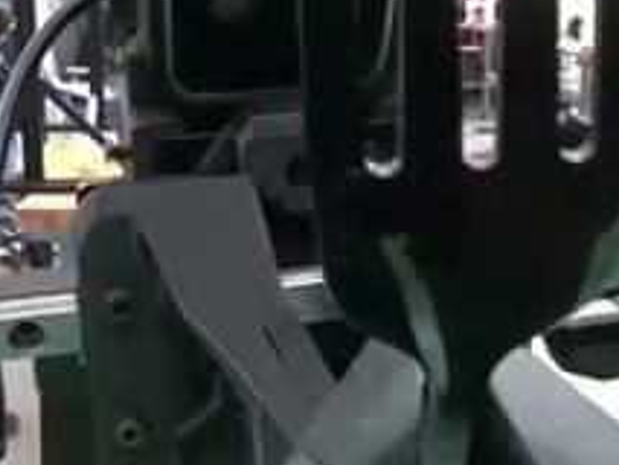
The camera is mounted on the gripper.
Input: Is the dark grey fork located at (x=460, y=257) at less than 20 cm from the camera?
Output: Yes.
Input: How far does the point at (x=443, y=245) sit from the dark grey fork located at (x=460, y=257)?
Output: Roughly 0.2 cm.
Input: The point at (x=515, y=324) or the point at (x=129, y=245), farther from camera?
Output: The point at (x=129, y=245).
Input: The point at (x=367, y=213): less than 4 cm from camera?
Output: No.
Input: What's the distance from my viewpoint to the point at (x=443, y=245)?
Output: Roughly 8.2 cm.
